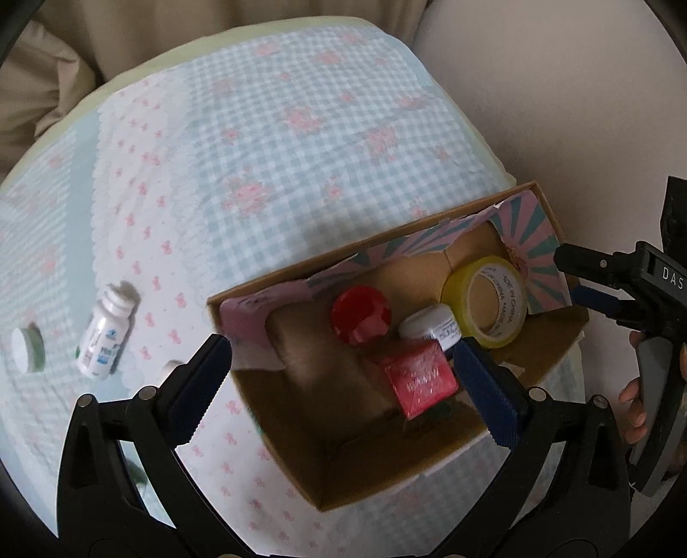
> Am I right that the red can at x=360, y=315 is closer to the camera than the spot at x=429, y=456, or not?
no
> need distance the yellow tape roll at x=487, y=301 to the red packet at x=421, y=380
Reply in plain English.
Measured point to point, the yellow tape roll at x=487, y=301 and the red packet at x=421, y=380 are 17.6 centimetres apart.
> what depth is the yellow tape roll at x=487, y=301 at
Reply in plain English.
The estimated depth of the yellow tape roll at x=487, y=301 from the camera is 27.5 centimetres.
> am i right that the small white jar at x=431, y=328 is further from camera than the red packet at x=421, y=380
yes
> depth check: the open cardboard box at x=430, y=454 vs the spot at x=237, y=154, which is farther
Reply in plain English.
Between the open cardboard box at x=430, y=454 and the spot at x=237, y=154, the greater distance from the camera belongs to the spot at x=237, y=154.
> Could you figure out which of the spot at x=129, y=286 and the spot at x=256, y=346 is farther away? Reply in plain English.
Out of the spot at x=129, y=286 and the spot at x=256, y=346, the one further from the camera is the spot at x=129, y=286.
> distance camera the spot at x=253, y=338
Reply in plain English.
The range from the camera to the spot at x=253, y=338 is 18.9 centimetres.
